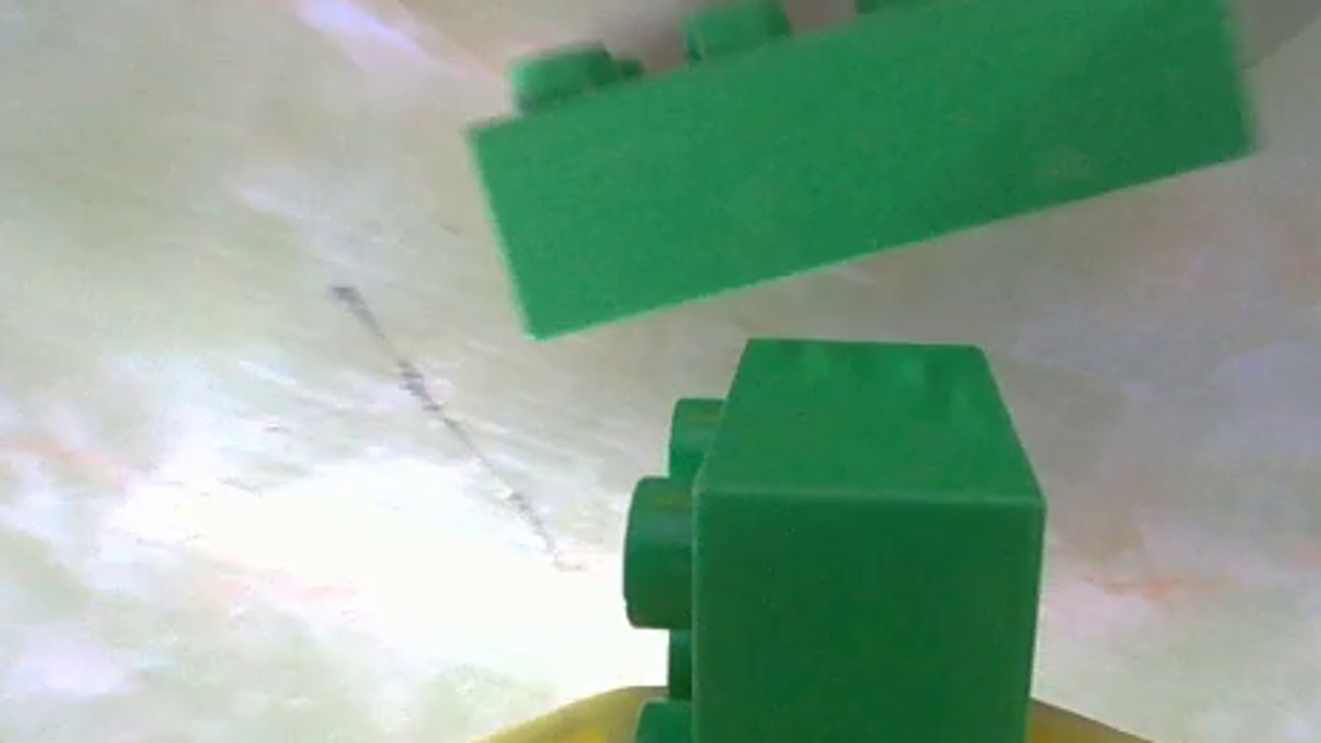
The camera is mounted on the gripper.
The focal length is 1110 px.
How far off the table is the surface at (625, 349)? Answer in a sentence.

The surface at (625, 349) is 0.0 inches above the table.

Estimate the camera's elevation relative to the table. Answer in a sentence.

The lens's height over the table is 4.9 inches.

